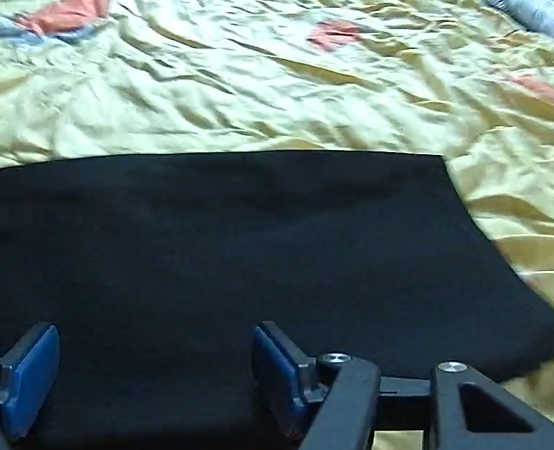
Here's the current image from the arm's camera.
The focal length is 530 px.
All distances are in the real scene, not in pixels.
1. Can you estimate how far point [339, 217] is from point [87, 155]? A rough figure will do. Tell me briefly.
The 3D distance between point [87, 155] and point [339, 217] comes to 135 millimetres.
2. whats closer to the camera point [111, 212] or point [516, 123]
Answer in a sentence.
Measured from the camera, the closer of point [111, 212] and point [516, 123] is point [111, 212].
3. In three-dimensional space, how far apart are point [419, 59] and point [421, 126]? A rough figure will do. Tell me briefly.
Going straight from point [419, 59] to point [421, 126] covers 121 millimetres.
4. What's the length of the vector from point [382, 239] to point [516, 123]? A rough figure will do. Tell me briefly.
The estimated distance from point [516, 123] to point [382, 239] is 185 millimetres.
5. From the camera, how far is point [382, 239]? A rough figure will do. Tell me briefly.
The depth of point [382, 239] is 228 millimetres.
